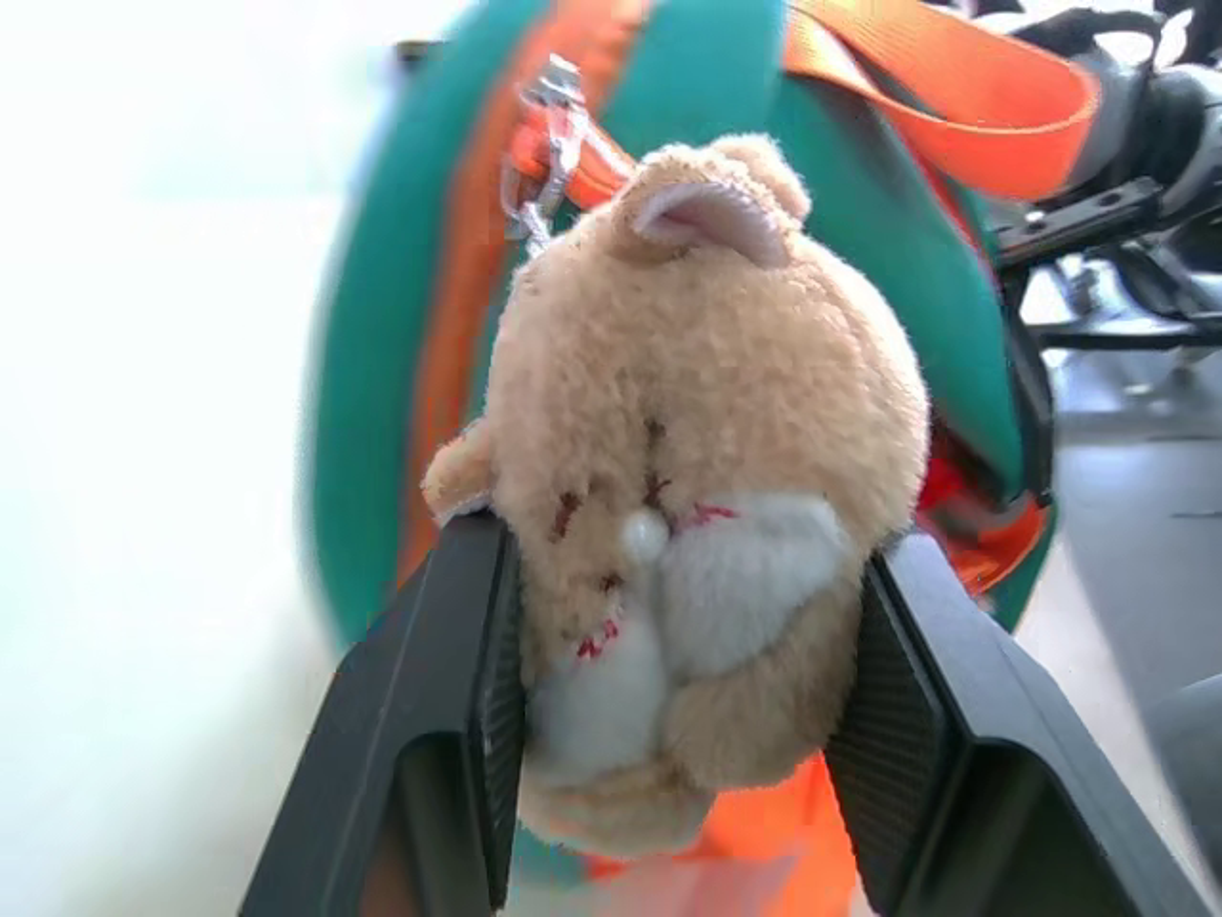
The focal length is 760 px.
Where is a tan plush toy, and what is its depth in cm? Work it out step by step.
Pixel: (697, 444)
Endpoints: (604, 206), (776, 781)
Size in pixels = √((776 - 604)² + (781 - 206)²) = 600 px
True size ≈ 6.7 cm
Distance from the camera = focal length × true size / size in pixels = 760 × 6.7 / 600 = 8.5 cm
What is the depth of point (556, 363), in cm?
8.1
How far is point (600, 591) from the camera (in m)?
0.079
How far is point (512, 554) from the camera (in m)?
0.077
